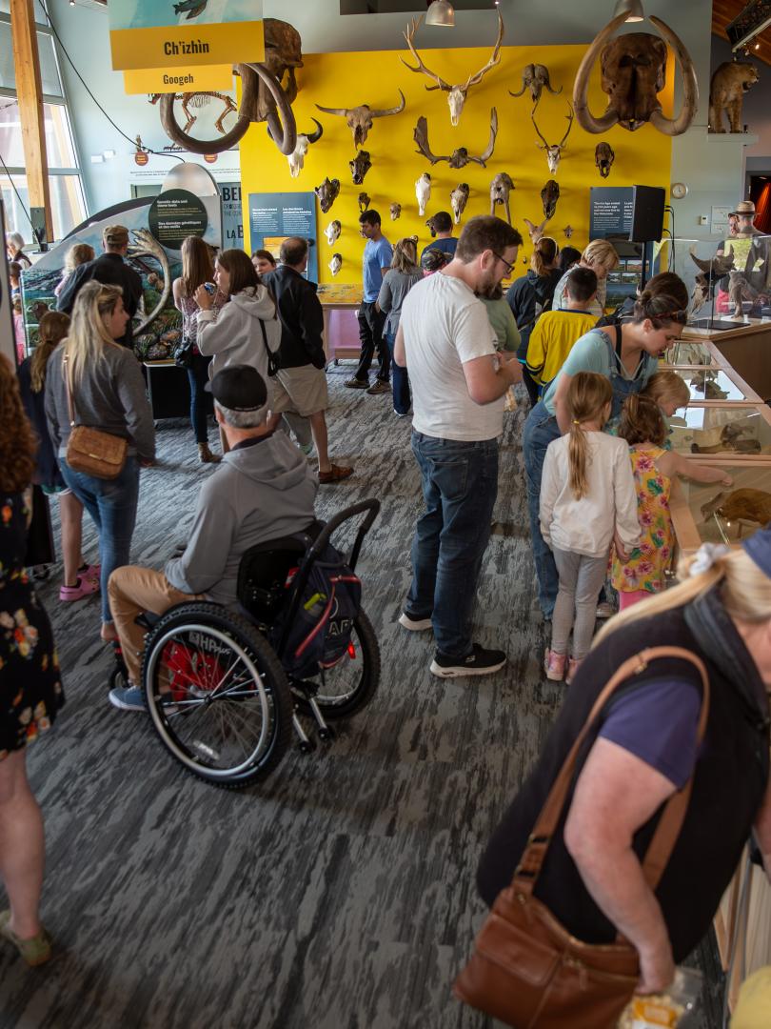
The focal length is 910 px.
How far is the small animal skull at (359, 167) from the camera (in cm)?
1026.6
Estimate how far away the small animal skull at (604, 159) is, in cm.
986.7
